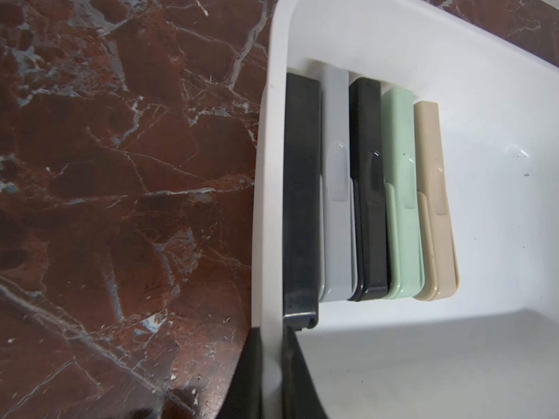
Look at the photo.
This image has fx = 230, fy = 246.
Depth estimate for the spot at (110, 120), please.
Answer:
13.9 cm
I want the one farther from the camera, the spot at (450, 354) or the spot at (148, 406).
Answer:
the spot at (450, 354)
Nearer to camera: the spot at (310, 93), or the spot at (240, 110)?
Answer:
the spot at (310, 93)
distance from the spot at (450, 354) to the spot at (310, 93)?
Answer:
23.1 cm
